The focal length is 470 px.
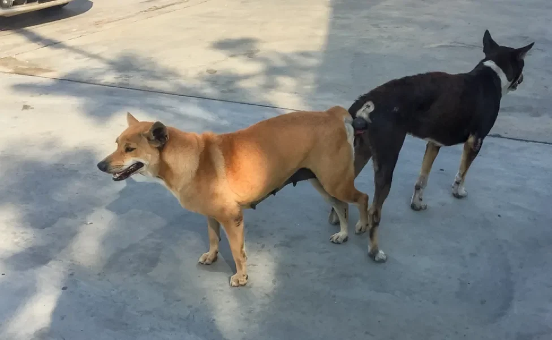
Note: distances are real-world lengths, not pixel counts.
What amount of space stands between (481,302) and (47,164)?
3.71 m

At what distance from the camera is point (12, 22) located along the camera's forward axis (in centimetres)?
945

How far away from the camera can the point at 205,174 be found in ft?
9.04

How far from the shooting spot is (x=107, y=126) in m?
5.00

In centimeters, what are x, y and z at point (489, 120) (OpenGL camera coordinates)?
(164, 38, -362)

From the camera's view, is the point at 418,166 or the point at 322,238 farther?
the point at 418,166

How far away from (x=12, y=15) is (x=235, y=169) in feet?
29.4

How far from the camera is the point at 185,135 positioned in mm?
2836

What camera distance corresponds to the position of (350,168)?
10.1 feet

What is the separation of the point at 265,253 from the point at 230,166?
77 cm

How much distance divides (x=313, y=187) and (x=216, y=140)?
109cm

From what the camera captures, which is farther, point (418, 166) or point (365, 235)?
point (418, 166)

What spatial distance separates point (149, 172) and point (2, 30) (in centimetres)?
803

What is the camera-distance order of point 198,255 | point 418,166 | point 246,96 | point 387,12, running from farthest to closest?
point 387,12 > point 246,96 > point 418,166 > point 198,255

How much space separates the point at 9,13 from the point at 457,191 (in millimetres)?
8530

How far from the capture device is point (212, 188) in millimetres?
2756

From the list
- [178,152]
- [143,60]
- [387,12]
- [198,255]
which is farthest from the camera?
[387,12]

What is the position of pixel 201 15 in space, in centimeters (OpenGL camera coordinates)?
(-160, 331, -1012)

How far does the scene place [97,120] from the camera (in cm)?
512

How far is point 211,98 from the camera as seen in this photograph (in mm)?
5777

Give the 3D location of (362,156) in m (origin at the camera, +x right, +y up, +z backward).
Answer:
(0.60, 0.10, -3.28)

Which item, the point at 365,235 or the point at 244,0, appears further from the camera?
the point at 244,0

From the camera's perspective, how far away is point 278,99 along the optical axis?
5719mm
